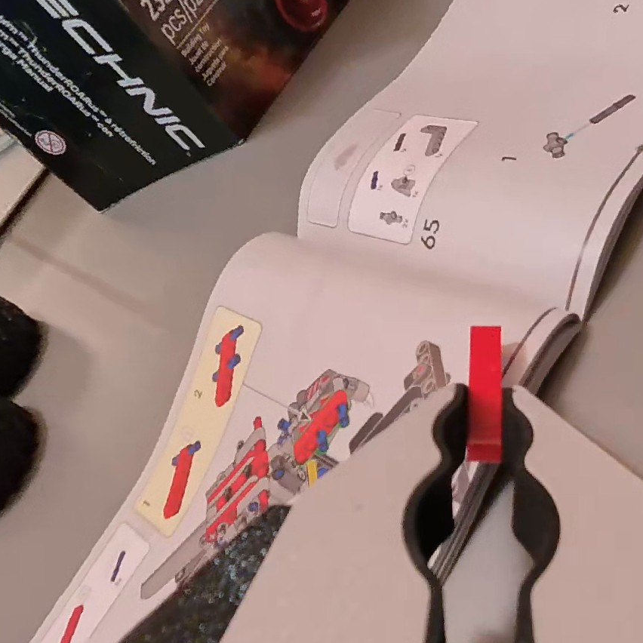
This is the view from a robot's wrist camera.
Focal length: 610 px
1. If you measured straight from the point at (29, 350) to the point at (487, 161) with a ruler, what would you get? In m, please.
0.23m
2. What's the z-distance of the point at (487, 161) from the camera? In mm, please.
211mm
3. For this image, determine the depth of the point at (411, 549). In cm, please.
8cm
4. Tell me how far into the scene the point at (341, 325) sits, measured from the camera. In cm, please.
20cm
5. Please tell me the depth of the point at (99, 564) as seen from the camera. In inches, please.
9in
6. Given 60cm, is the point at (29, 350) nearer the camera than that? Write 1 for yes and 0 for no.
1
